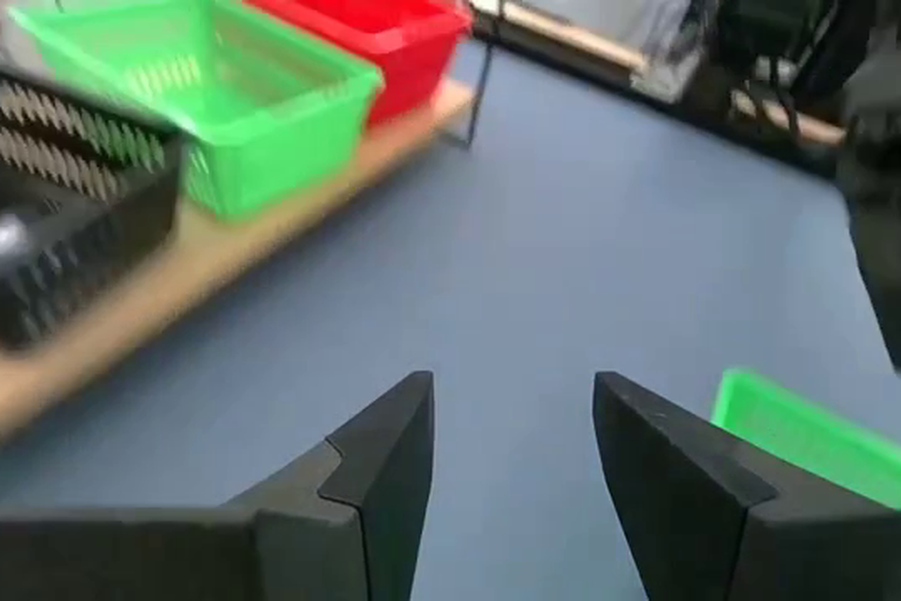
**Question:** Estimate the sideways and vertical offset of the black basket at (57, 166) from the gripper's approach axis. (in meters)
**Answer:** Shift 0.208 m left and 0.030 m up.

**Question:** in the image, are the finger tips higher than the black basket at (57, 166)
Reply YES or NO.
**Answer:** NO.

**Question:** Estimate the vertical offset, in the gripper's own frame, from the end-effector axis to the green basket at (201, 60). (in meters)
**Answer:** You'd move 0.087 m up.

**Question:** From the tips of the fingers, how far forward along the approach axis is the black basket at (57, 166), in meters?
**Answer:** Around 0.172 m forward.

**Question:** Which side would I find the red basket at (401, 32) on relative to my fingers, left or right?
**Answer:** The red basket at (401, 32)? left.

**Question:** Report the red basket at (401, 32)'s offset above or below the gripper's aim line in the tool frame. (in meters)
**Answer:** It's 0.100 m up.

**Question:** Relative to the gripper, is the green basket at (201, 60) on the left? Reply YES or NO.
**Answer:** YES.

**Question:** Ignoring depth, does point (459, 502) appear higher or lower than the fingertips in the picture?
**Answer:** Point (459, 502) is lower in the picture.

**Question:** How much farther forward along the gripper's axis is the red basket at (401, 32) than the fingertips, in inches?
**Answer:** That'd be 10.6 in.

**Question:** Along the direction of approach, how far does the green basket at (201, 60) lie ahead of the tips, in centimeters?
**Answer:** Approx. 29.5 cm.

